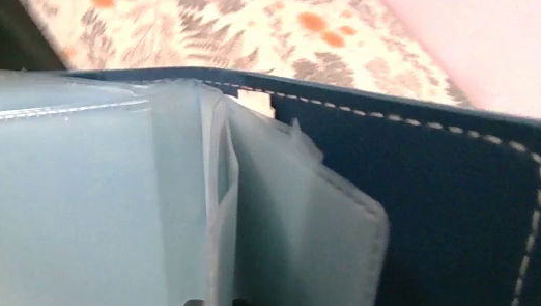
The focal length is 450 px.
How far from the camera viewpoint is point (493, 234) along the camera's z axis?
0.061m

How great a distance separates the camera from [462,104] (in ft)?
2.088

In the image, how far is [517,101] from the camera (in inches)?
23.68

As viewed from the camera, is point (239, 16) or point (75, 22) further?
point (239, 16)

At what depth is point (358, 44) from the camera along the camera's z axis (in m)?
0.646

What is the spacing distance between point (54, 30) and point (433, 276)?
1.704 ft

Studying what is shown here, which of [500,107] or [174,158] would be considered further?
[500,107]

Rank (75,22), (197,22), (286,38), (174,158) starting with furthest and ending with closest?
(286,38) > (197,22) > (75,22) > (174,158)

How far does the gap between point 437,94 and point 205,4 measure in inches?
13.18

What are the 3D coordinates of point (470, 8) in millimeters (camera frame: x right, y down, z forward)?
(259, -189, 626)

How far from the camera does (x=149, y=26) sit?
21.08 inches

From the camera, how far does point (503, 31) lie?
23.48 inches

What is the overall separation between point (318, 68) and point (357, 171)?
521mm

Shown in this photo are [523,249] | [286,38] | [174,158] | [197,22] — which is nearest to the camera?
[523,249]

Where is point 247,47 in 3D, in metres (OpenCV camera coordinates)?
(-0.031, -0.134, 0.568)

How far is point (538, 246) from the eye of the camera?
0.057 metres

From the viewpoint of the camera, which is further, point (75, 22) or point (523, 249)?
point (75, 22)

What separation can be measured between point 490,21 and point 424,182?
61.8 cm

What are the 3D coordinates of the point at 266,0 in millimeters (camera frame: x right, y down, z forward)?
(-7, -216, 640)

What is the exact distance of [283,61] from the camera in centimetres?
57.3

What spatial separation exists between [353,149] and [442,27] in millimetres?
651

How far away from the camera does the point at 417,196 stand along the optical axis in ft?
0.230
